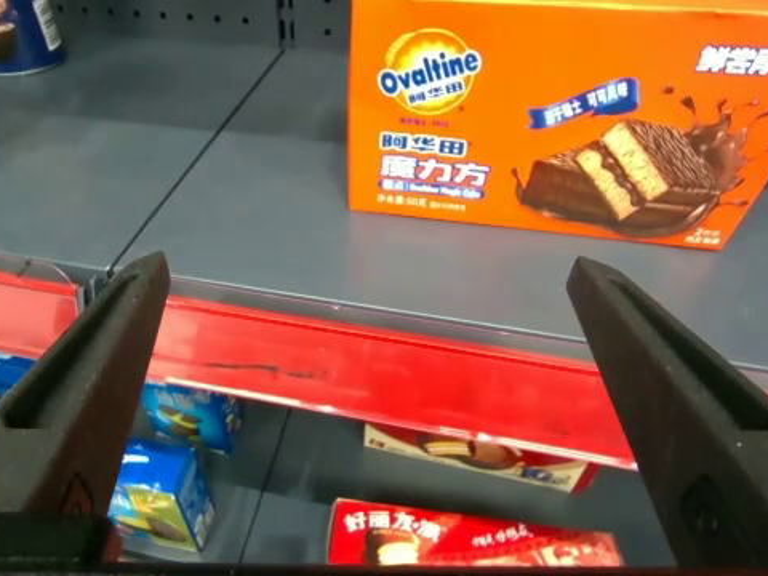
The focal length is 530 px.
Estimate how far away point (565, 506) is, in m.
0.588
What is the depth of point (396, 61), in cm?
21.4
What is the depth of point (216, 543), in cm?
56.1
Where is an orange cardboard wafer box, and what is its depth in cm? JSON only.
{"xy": [578, 117], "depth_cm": 22.0}
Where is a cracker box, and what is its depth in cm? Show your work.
Position in the image: (386, 535)
Opposite edges: (330, 531), (613, 542)
Size in pixels = sqrt((613 - 330)^2 + (542 - 531)^2) = 283 px
True size ≈ 24.7 cm
Distance = focal length * true size / size in pixels = 530 * 24.7 / 283 = 46.3 cm
